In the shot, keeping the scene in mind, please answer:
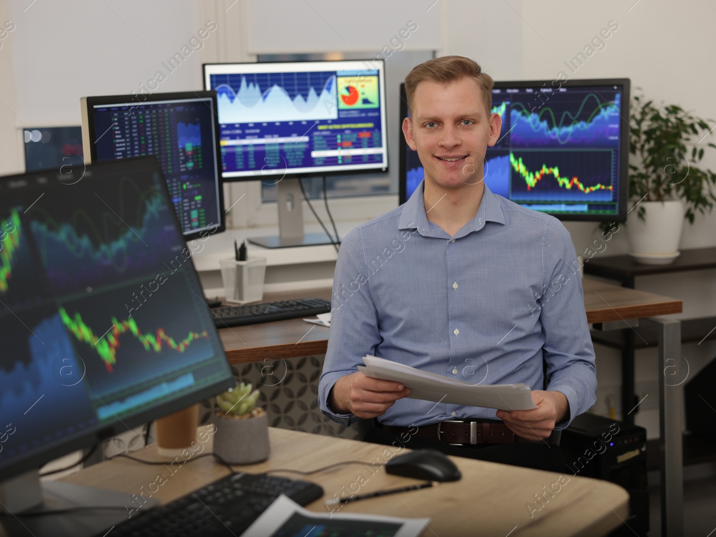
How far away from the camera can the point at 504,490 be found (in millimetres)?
1084

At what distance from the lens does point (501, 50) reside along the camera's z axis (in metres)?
2.93

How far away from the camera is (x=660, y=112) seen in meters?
3.07

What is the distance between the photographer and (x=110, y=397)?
1050 millimetres

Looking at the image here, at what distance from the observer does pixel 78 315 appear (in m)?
1.03

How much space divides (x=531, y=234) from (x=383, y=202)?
1.42m

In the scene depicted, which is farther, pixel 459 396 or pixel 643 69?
pixel 643 69

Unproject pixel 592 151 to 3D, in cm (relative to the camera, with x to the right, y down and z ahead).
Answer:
(75, -38, 256)

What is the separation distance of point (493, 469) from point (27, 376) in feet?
2.10

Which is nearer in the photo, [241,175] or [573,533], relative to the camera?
[573,533]

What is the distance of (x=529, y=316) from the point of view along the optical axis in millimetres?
1724

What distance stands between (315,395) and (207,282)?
602 mm

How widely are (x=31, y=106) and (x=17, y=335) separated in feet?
6.06

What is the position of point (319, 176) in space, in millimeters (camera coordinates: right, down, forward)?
(-127, -303, 2645)

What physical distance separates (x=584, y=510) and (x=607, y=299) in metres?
1.46

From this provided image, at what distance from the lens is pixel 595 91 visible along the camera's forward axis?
255 cm

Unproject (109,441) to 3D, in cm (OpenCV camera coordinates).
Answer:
(-82, 57, 265)

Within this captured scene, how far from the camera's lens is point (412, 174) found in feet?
8.34

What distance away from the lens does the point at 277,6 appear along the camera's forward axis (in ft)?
9.17

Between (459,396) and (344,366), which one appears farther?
(344,366)

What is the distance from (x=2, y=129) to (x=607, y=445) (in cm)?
212

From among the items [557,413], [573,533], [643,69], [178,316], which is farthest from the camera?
[643,69]

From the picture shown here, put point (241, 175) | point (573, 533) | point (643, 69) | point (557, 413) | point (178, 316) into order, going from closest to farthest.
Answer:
point (573, 533)
point (178, 316)
point (557, 413)
point (241, 175)
point (643, 69)
